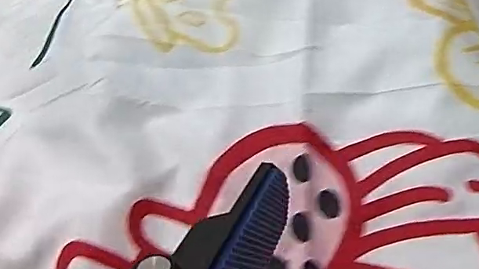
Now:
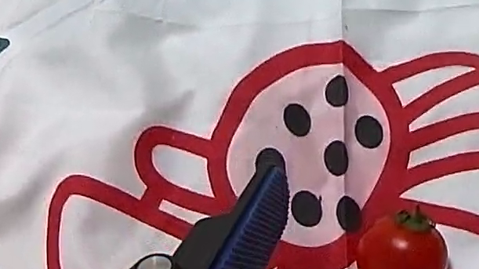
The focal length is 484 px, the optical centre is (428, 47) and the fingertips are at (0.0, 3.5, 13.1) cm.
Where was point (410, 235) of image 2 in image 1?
out of view
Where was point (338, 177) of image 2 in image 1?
[302, 244]
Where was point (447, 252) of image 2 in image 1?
out of view
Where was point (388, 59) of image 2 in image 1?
[347, 138]
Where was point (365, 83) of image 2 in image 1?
[326, 160]
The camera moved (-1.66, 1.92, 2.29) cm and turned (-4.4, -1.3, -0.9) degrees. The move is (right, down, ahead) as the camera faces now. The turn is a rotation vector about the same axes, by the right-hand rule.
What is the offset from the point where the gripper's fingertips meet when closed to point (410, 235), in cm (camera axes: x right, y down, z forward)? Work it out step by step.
Match in image 1: out of view, so can't triangulate
Estimated depth ~ 14.3 cm
Right of the camera ~ -0.6 cm
Down from the camera ~ 5.9 cm
From the fingertips = (right, down, depth) - fingertips = (-0.6, 5.9, 14.3) - (0.0, 3.5, 13.1) = (-0.6, 2.4, 1.2) cm
Would closing now pinch that exact spot? no
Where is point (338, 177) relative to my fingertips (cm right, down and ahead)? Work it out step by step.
Match in image 1: (302, 244)
Lens distortion: too large to triangulate
Estimated depth ~ 16.9 cm
Right of the camera ~ -3.3 cm
Down from the camera ~ 4.7 cm
From the fingertips = (right, down, depth) - fingertips = (-3.3, 4.7, 16.9) - (0.0, 3.5, 13.1) = (-3.3, 1.2, 3.8) cm
Would closing now pinch that exact spot? no
